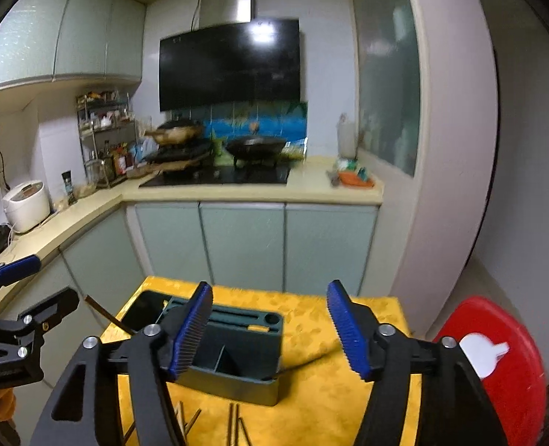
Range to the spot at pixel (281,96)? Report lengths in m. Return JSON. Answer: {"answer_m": 1.085}
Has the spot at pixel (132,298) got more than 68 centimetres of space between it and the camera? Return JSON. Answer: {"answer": false}
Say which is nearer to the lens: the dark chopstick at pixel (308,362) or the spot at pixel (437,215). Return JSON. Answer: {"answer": "dark chopstick at pixel (308,362)"}
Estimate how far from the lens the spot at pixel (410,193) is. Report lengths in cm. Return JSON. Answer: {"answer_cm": 59.3}
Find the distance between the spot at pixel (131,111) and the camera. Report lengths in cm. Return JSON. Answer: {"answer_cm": 123.3}
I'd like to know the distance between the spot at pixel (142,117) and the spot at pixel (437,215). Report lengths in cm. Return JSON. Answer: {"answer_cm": 175.7}
